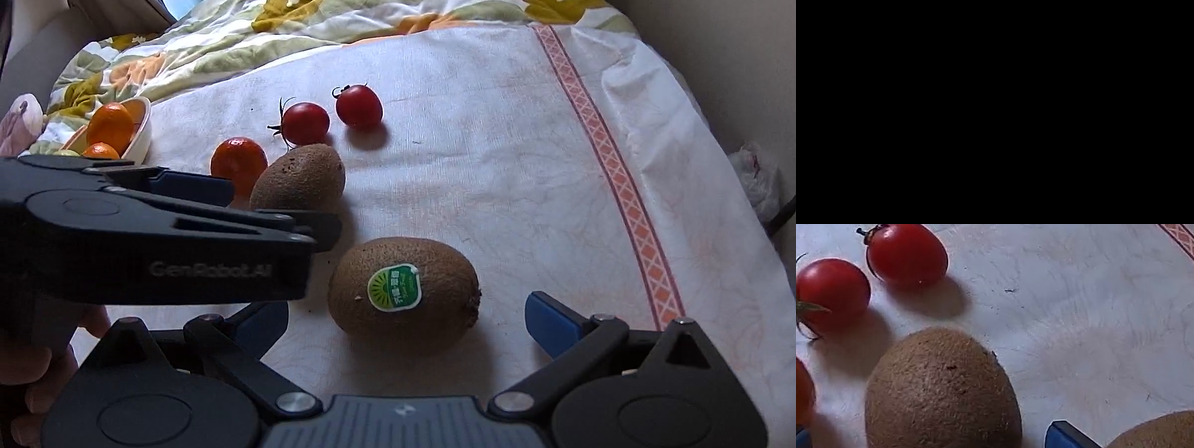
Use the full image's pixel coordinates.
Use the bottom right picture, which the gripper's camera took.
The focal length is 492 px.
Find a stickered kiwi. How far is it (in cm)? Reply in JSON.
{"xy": [1177, 444], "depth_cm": 14.1}
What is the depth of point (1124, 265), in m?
0.241
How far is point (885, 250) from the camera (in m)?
0.211
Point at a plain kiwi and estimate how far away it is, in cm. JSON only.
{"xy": [943, 411], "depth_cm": 14.8}
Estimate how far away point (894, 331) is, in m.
0.211
